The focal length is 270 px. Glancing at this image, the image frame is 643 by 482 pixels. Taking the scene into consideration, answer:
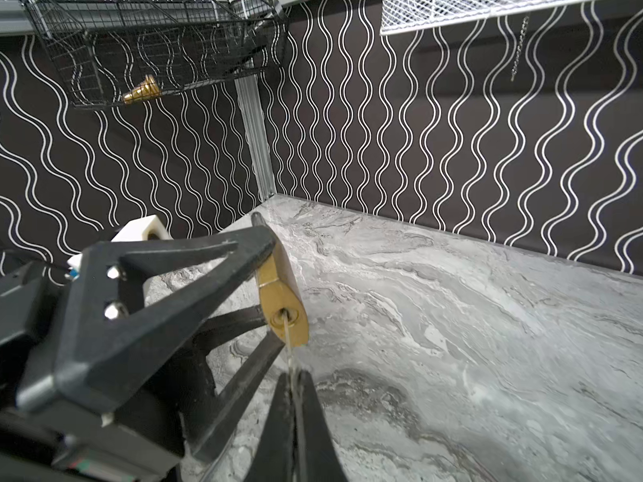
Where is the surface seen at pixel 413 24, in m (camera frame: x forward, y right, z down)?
(0.319, 0.104, -0.236)

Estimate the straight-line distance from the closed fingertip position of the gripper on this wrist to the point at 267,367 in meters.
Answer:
0.05

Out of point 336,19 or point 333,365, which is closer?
point 333,365

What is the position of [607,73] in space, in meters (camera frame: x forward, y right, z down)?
(0.368, 0.349, -0.194)

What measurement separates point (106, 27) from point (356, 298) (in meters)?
0.54

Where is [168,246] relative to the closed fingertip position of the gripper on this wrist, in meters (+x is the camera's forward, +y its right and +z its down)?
(0.018, -0.057, -0.046)

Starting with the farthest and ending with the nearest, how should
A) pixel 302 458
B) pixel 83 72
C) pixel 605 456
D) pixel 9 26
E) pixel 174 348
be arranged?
1. pixel 83 72
2. pixel 9 26
3. pixel 605 456
4. pixel 174 348
5. pixel 302 458

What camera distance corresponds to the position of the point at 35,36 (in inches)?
12.77

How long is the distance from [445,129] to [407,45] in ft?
0.47

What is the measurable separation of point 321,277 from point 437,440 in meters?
0.25

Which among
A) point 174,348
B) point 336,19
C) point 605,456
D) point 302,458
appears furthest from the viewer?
point 336,19

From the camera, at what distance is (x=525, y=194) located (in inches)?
18.51

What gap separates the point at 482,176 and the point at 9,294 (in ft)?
1.87

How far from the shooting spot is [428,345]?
1.134 feet

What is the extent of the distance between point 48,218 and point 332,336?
47.4 centimetres

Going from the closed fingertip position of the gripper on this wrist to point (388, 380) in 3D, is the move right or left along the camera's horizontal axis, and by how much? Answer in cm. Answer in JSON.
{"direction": "right", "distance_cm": 8.4}

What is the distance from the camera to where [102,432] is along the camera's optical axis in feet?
0.25

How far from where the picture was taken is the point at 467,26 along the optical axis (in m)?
0.41

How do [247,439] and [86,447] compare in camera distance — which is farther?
[247,439]

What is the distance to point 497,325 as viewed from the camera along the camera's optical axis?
0.36m

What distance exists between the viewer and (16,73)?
318 millimetres

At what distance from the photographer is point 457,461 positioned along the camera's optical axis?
256mm

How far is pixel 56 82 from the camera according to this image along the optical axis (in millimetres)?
356

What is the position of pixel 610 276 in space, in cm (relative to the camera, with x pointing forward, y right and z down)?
(41.8, 39.4, 4.5)

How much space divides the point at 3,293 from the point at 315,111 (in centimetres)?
59.9

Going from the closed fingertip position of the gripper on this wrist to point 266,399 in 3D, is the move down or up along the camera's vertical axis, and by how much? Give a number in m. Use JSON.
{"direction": "down", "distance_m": 0.118}
